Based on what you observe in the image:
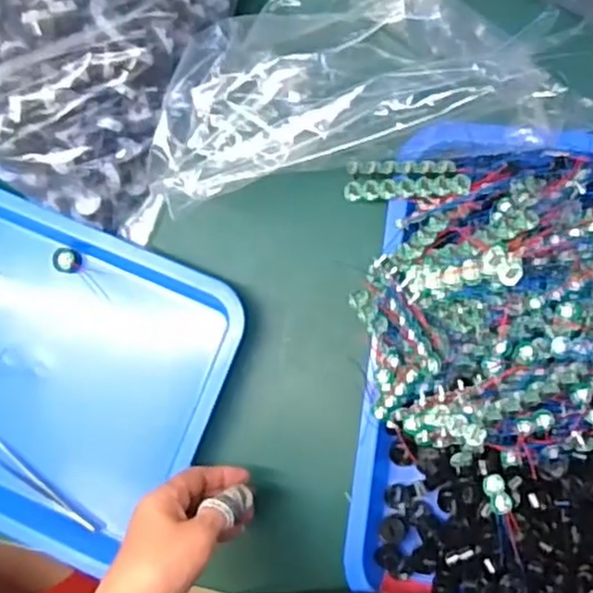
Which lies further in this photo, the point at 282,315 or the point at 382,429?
the point at 282,315

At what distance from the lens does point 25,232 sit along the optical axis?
648 millimetres

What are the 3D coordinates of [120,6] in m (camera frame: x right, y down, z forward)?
(-0.124, -0.208, 0.544)

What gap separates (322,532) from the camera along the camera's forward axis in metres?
0.582

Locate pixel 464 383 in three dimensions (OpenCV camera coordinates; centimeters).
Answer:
(11.7, 6.0, 47.9)

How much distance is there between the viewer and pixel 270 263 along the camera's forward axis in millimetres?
605

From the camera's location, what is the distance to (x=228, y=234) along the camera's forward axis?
0.608 m

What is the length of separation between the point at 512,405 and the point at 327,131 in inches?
9.06

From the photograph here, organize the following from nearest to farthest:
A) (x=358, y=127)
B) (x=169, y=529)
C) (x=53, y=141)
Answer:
(x=169, y=529), (x=358, y=127), (x=53, y=141)

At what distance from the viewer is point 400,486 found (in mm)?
553

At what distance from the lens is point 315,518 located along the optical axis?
0.585m

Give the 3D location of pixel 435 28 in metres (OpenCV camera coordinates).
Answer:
(0.108, -0.205, 0.551)

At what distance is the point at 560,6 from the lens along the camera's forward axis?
49.6 cm

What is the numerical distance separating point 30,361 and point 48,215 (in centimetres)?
12.7

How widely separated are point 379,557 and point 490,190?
11.73 inches

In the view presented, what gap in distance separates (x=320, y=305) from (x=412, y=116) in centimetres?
17.4

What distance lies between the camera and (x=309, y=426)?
1.959 ft

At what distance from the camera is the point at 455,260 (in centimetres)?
49.0

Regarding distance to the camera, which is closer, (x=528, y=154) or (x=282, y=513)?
(x=528, y=154)

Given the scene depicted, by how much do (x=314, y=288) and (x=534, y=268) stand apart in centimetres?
19.2

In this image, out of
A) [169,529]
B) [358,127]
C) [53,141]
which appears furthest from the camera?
[53,141]

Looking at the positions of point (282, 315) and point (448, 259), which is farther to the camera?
point (282, 315)

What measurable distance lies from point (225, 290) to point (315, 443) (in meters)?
0.149
